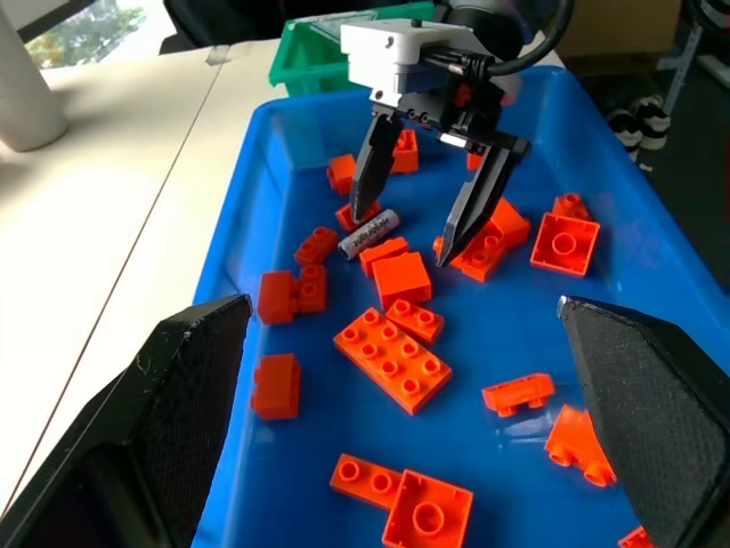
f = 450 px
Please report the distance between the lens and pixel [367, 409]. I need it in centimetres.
22.2

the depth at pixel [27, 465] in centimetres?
23.0

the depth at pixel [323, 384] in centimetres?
23.5

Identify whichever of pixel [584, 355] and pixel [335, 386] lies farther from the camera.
pixel [335, 386]

